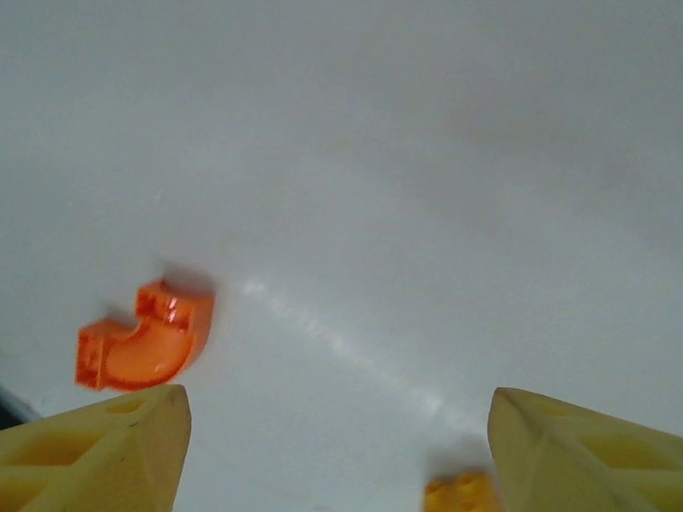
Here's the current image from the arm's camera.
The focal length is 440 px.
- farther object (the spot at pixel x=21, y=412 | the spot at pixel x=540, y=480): The spot at pixel x=21, y=412.
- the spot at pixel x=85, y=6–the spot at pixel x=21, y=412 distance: 23.8 centimetres.
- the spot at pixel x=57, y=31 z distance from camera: 21.1 centimetres.
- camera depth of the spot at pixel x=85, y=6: 20.5 centimetres.
